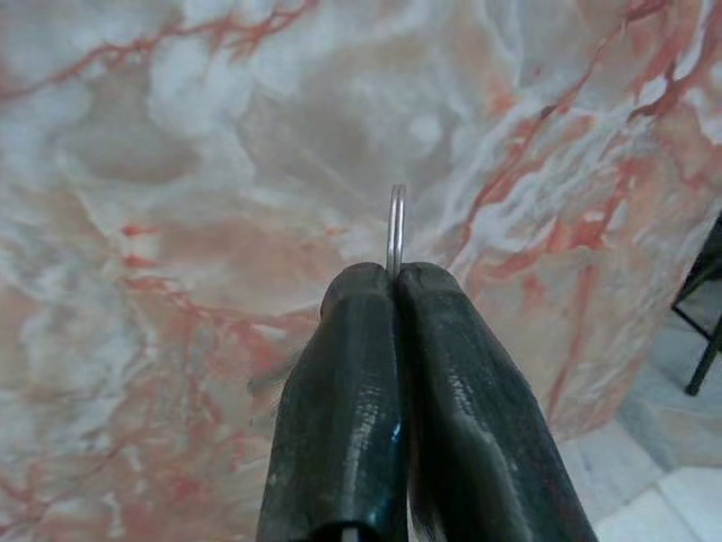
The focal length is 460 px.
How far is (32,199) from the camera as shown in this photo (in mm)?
240

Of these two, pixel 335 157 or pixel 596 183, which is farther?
pixel 596 183

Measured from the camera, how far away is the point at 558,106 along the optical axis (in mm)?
330

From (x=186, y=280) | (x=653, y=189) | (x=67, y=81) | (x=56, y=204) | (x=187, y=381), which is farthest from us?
(x=653, y=189)

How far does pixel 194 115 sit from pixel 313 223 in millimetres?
102

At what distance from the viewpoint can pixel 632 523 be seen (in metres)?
0.83

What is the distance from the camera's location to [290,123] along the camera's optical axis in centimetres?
26.5

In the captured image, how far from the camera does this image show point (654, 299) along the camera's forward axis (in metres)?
0.55

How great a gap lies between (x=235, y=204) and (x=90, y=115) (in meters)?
0.09

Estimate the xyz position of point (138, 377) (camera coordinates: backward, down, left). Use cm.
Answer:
(-33.5, 8.3, 16.4)

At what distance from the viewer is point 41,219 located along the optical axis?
248mm

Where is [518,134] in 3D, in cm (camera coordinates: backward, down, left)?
(-33.1, -9.5, -11.4)

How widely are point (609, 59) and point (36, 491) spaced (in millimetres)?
551

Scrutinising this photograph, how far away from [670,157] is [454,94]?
0.25 metres

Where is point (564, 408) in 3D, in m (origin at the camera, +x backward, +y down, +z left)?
(-0.655, 0.206, -0.293)

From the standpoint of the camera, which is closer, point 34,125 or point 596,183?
point 34,125

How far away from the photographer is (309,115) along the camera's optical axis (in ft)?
0.88

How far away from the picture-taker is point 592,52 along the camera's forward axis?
31.4 cm

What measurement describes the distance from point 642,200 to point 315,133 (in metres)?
0.33

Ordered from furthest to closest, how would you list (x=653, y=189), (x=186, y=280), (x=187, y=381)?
1. (x=653, y=189)
2. (x=187, y=381)
3. (x=186, y=280)

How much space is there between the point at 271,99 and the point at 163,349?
7.61 inches

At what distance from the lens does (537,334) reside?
502 millimetres

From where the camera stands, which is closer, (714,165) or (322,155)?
(322,155)
